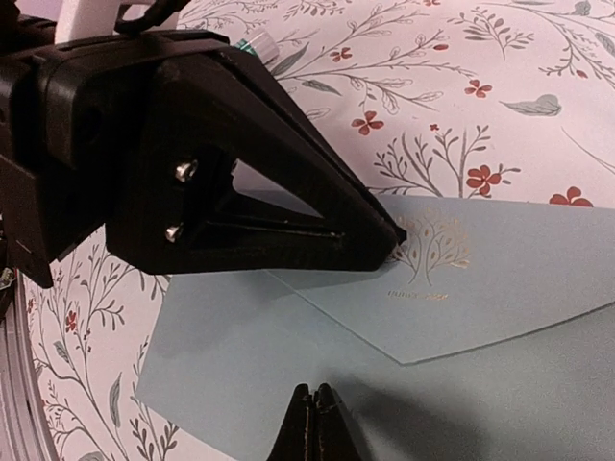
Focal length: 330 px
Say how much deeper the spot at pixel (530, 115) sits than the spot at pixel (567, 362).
Approx. 1.5 inches
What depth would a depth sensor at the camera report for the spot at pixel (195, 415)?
Approx. 4.4 inches
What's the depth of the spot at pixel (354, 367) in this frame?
Approx. 3.9 inches
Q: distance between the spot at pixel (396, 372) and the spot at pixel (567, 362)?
Approx. 2.2 inches
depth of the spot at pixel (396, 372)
Approx. 3.6 inches
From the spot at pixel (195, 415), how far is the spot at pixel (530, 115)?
Approx. 7.2 inches
